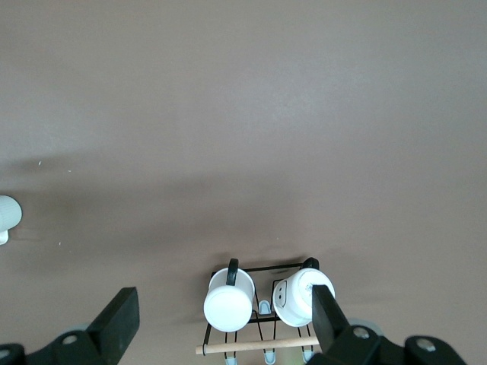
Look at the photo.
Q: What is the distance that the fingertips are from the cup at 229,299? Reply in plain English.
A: I estimate 0.399 m.
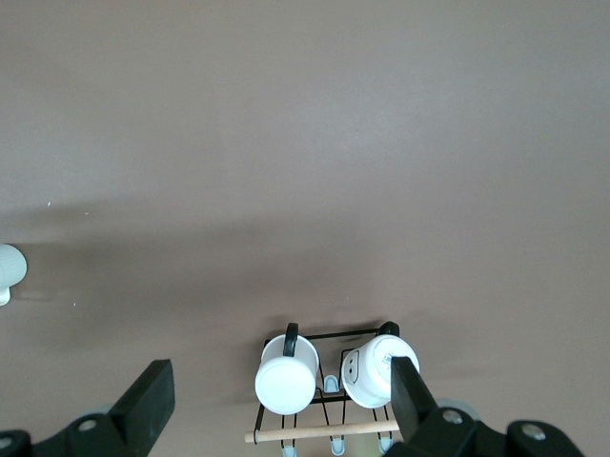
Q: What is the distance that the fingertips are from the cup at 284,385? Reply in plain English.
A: I estimate 0.407 m.
